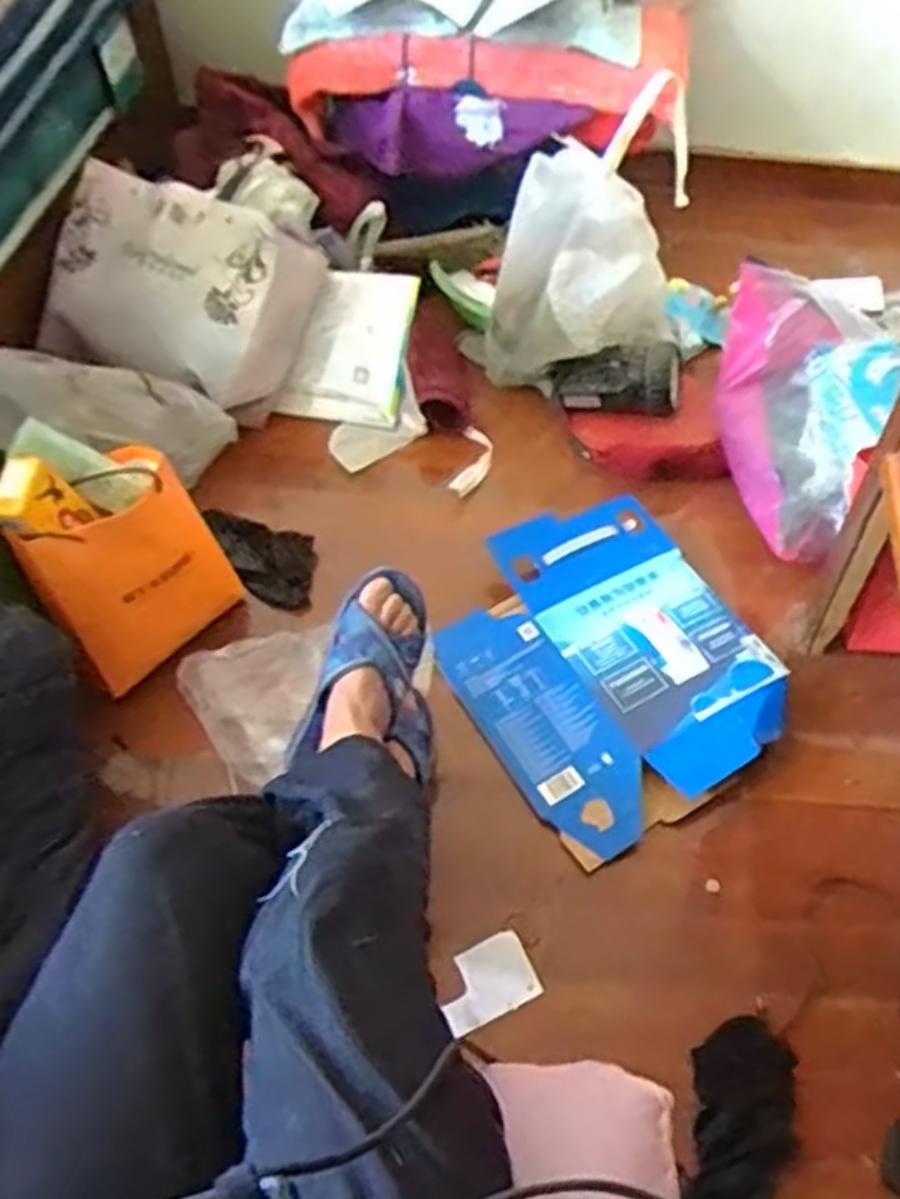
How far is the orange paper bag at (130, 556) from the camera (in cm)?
103.9
